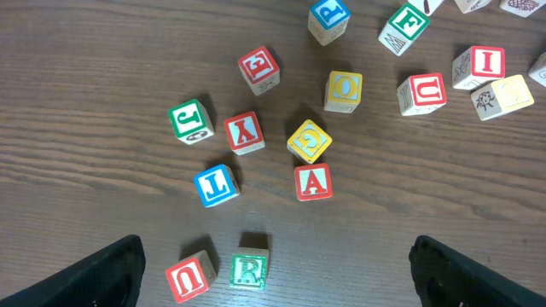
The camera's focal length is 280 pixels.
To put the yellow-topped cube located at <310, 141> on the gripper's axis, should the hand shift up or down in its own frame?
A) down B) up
A) down
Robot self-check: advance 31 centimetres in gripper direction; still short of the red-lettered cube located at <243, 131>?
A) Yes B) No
B) No
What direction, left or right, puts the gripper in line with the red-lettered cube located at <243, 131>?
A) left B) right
A) left
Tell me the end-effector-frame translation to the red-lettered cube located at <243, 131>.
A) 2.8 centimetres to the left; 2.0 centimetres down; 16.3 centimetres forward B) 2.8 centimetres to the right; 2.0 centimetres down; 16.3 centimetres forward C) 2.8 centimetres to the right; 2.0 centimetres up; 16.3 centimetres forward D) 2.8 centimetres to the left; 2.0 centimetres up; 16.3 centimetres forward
A) 2.8 centimetres to the left; 2.0 centimetres down; 16.3 centimetres forward
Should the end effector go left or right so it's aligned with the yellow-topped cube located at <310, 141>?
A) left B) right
B) right
